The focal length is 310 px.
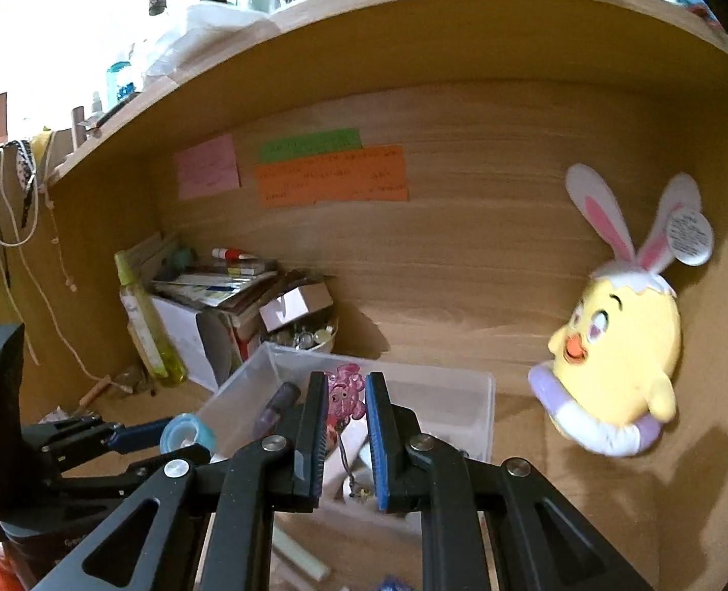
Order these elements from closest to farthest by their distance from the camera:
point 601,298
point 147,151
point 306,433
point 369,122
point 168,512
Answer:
1. point 168,512
2. point 306,433
3. point 601,298
4. point 369,122
5. point 147,151

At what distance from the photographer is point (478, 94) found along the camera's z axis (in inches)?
10.39

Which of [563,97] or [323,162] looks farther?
[323,162]

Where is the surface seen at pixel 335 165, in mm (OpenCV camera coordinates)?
(-33, -157, 356)

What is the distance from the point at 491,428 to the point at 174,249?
555mm

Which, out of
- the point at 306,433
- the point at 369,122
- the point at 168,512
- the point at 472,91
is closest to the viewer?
the point at 168,512

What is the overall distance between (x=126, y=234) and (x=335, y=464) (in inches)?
20.06

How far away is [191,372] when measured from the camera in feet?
1.370

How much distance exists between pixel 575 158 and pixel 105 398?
73.4 cm

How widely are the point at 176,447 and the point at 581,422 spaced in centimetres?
31.1

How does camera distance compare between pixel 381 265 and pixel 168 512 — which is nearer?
pixel 168 512

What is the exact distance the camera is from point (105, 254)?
0.398 meters

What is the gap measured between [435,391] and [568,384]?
13.4 cm

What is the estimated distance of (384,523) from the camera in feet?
0.709

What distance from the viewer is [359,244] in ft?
1.295

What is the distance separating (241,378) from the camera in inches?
12.26

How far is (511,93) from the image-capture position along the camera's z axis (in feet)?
0.821

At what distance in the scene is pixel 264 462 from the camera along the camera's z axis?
6.7 centimetres

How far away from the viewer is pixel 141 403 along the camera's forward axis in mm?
368

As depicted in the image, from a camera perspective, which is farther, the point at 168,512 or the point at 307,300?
the point at 307,300

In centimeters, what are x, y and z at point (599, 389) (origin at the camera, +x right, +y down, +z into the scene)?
(20.0, 7.6, 20.2)

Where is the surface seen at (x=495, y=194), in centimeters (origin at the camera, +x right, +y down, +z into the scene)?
(14.3, -10.9, 30.9)

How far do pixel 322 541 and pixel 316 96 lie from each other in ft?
1.400
